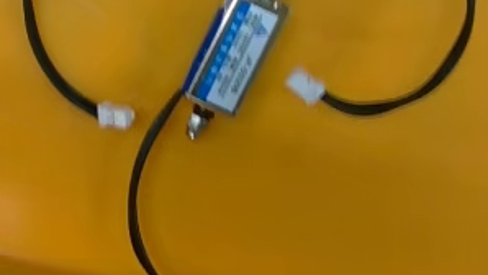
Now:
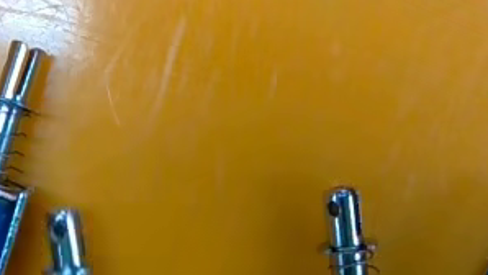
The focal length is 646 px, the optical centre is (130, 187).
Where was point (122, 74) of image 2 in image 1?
out of view
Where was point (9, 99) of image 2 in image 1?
out of view
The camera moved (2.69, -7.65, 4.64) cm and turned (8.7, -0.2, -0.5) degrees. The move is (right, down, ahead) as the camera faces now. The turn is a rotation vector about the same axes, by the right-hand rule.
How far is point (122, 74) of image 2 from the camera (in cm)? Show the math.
In image 1: out of view, so can't triangulate
Depth by eye: about 10.8 cm
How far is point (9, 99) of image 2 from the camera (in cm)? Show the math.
In image 1: out of view, so can't triangulate
Depth by eye: about 10.1 cm
